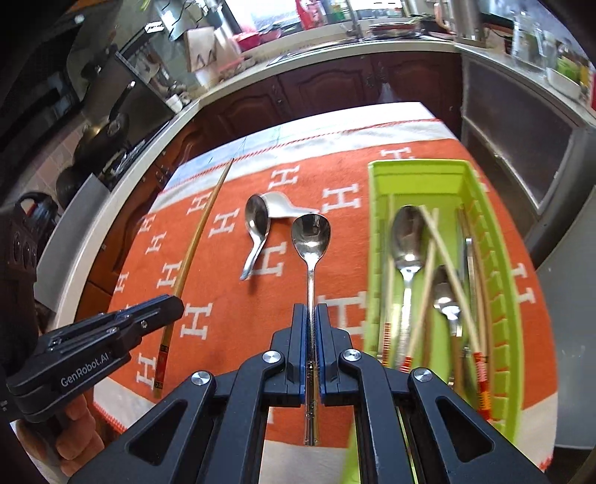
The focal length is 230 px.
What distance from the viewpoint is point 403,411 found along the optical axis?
2.46 inches

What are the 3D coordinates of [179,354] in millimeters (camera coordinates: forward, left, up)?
(228, 154, -119)

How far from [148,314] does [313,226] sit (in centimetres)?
12.6

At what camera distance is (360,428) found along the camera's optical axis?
54 mm

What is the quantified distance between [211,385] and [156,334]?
269mm

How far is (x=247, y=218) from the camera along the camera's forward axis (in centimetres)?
29.6

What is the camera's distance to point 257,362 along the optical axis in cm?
7.5

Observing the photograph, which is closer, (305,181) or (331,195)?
(331,195)

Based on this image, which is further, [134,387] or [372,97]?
[372,97]

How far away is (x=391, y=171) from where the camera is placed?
0.23 meters

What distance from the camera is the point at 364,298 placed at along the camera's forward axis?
203 millimetres

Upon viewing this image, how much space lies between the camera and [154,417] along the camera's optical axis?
1.68 inches

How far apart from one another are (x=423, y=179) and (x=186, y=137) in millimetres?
838

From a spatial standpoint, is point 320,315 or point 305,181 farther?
point 305,181

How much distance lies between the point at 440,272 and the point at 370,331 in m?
0.09

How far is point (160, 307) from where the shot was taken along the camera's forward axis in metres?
0.13

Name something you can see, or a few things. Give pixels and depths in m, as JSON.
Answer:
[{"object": "spoon", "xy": [311, 238], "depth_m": 0.147}]

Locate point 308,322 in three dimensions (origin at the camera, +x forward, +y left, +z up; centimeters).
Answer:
(11.3, -0.1, -3.4)
